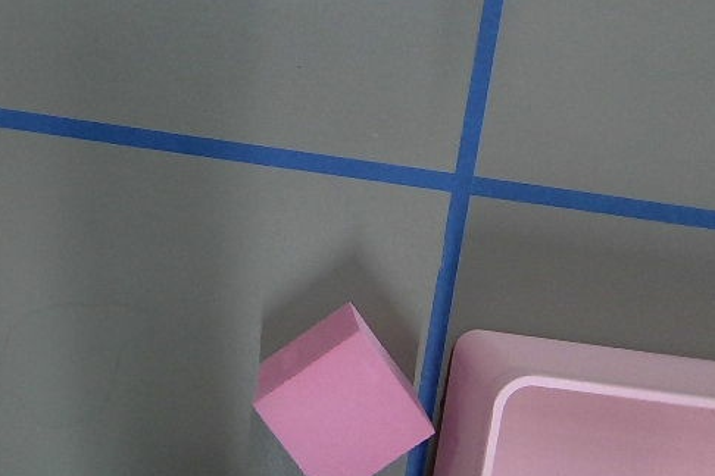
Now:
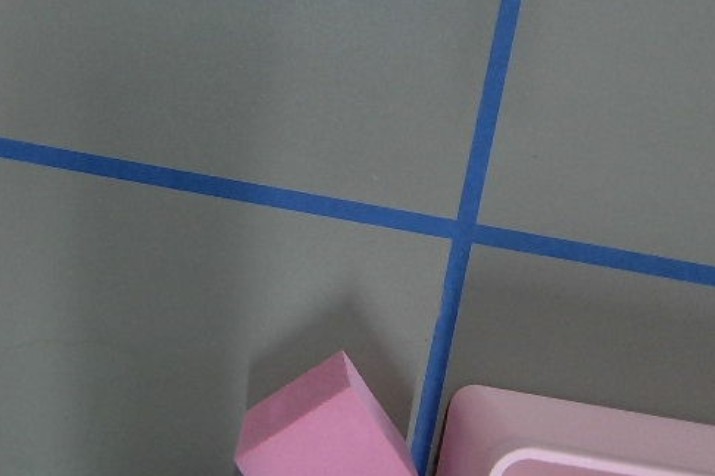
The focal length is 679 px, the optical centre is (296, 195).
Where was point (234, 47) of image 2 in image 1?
[235, 14]
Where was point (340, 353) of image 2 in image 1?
[348, 304]
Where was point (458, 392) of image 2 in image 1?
[461, 337]
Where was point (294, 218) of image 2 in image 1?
[299, 177]
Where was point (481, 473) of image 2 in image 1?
[486, 403]
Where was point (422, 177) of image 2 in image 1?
[421, 132]
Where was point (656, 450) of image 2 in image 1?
[650, 378]
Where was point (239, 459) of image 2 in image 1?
[256, 404]
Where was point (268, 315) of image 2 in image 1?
[277, 271]
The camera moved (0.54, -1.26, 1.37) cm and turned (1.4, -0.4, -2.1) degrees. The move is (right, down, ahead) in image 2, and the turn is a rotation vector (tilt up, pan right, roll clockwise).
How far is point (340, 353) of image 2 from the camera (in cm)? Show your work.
Same point in image 1: (348, 304)
Lens distortion: small
With the camera's turn undone = (348, 304) rotated by (-1.4, 0.4, 2.1) degrees = (349, 323)
Disparity in y = 323 − 353 = -30 px
Pixels from centre = 323 − 195 = 128 px
Depth = (focal length × move down − pixels from centre × move ahead) ÷ disparity = (679 × (-1.26) − 128 × 1.37) ÷ (-30) = (-855.54 − 175.36) ÷ (-30) = -1030.9 ÷ (-30) = 34.4 cm
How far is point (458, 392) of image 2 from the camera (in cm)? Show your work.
Same point in image 1: (461, 337)
Lens distortion: small
With the camera's turn undone = (461, 337) rotated by (-1.4, 0.4, 2.1) degrees = (461, 361)
Disparity in y = 361 − 392 = -31 px
Pixels from centre = 361 − 195 = 166 px
Depth = (focal length × move down − pixels from centre × move ahead) ÷ disparity = (679 × (-1.26) − 166 × 1.37) ÷ (-31) = (-855.54 − 227.42) ÷ (-31) = -1082.96 ÷ (-31) = 34.9 cm
